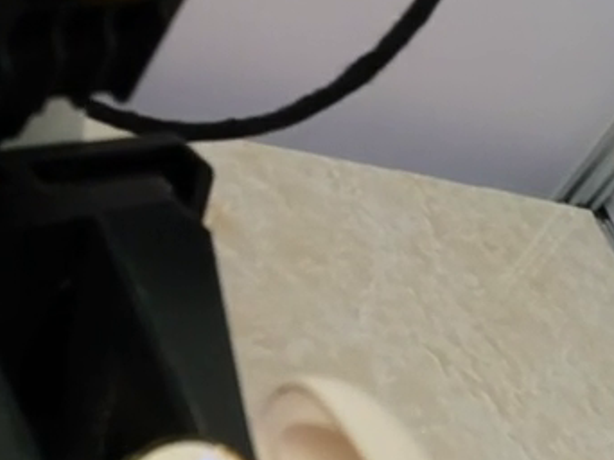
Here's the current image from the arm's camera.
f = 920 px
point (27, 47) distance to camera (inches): 4.6
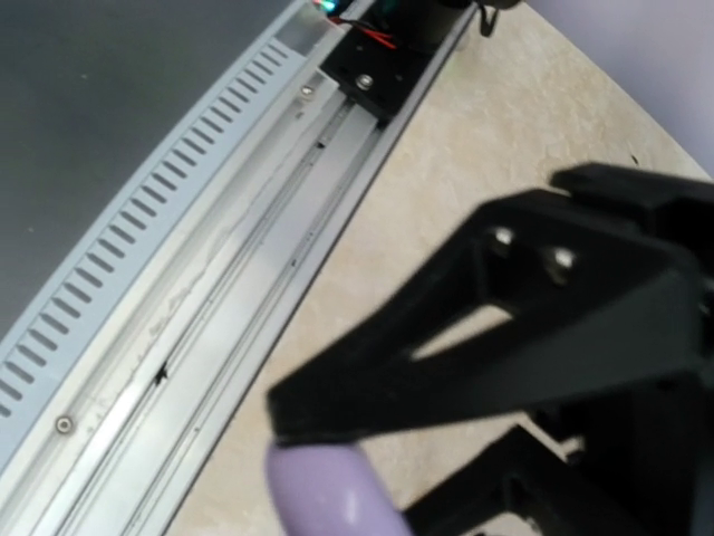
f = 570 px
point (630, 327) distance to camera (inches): 3.5
